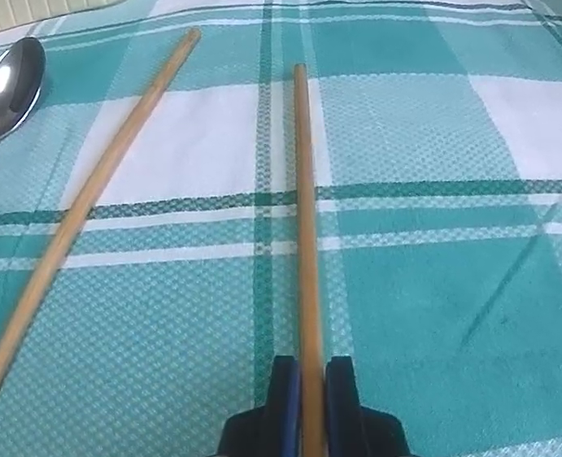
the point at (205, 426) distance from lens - 122 millimetres
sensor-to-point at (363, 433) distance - 83 millimetres
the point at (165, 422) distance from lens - 123 millimetres
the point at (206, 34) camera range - 273 millimetres
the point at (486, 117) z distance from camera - 205 millimetres
